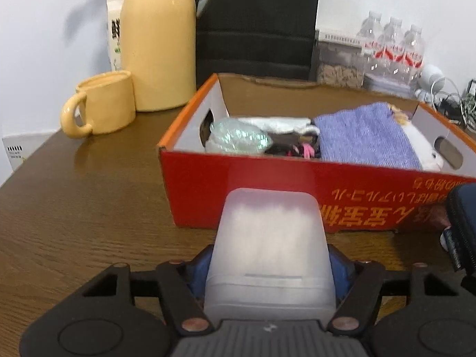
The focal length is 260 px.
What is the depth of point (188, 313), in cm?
6.4
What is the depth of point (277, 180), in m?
0.166
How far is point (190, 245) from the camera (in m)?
0.185
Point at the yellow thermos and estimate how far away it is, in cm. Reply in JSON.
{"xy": [159, 35], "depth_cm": 32.6}
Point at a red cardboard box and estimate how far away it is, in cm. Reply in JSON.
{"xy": [376, 194], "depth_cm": 17.6}
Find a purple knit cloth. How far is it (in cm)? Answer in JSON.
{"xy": [366, 139], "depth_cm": 25.2}
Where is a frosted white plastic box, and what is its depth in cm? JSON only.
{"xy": [270, 252], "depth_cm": 12.3}
